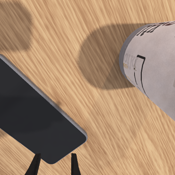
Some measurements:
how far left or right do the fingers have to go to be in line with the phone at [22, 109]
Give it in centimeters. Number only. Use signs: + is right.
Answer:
-5
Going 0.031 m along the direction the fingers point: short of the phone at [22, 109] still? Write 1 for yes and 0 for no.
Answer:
1
